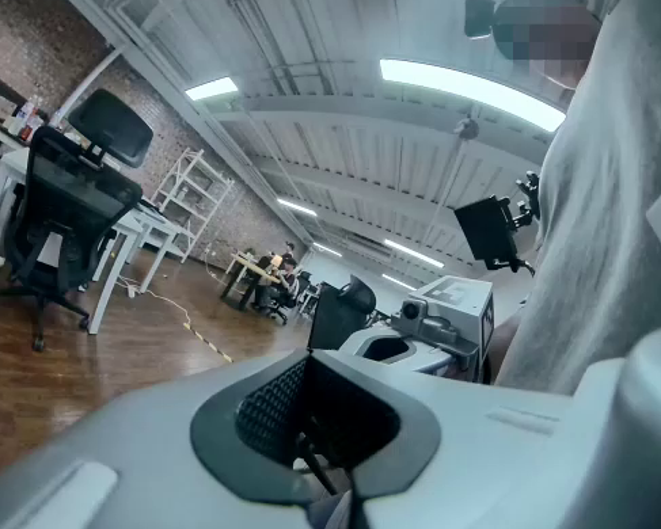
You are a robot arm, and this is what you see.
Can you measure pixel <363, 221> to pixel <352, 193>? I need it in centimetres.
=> roughly 152.8 cm
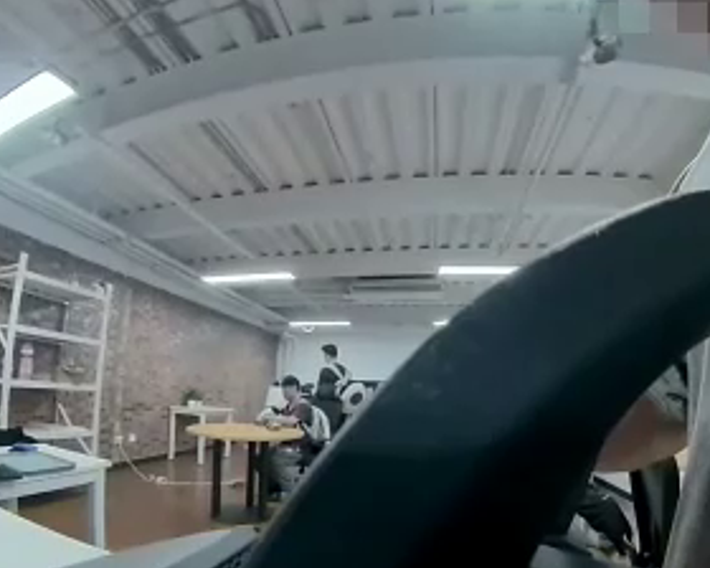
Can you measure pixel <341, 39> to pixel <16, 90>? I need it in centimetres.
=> roughly 156.6 cm
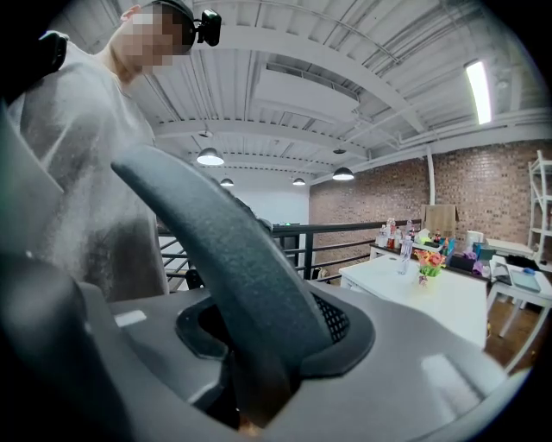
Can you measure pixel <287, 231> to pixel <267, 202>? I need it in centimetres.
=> roughly 508.7 cm
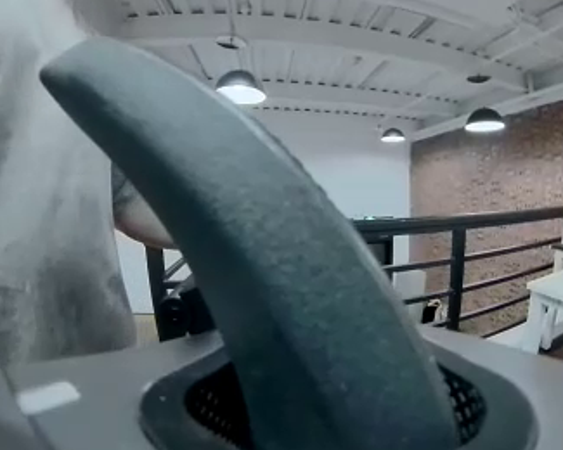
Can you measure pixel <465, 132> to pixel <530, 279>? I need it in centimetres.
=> roughly 304.7 cm
